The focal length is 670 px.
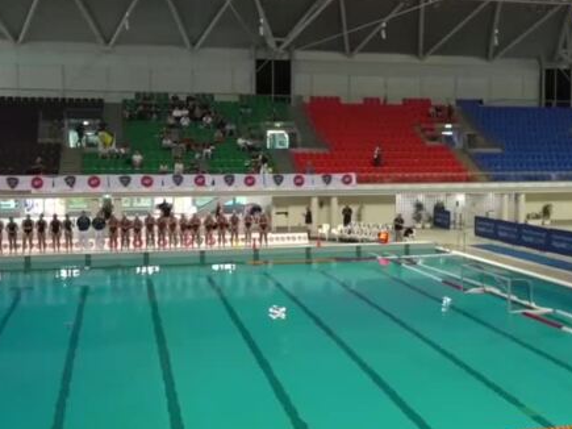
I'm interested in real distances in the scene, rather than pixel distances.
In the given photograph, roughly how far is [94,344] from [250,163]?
48.6ft

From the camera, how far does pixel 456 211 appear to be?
85.5 feet

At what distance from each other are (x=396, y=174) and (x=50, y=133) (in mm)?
12938

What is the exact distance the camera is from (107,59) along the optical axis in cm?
2775

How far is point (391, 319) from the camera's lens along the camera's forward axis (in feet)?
38.3

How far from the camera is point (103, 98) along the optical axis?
91.3 feet

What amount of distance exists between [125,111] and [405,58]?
12637 millimetres

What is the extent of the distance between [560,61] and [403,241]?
53.7 feet

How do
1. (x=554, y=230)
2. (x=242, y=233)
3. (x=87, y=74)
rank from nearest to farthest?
1. (x=554, y=230)
2. (x=242, y=233)
3. (x=87, y=74)

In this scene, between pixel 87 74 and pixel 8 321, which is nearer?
pixel 8 321

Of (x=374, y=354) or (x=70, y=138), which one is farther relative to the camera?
(x=70, y=138)

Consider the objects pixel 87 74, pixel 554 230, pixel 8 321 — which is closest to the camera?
pixel 8 321

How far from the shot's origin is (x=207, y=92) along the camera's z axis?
28.9 m

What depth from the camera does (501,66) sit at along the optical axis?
1234 inches

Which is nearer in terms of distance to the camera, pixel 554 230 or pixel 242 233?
pixel 554 230

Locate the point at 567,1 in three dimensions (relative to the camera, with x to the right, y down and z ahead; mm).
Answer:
(10038, -7575, 23658)

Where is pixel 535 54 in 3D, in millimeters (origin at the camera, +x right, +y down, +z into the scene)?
(11695, -7479, 31094)

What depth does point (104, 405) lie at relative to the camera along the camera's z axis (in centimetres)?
757

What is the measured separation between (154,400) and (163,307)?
5.09m

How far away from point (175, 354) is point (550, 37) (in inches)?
1040

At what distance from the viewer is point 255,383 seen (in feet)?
27.3

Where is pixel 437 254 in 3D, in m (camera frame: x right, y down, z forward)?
(4.29, 1.14, 18.95)

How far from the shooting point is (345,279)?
617 inches
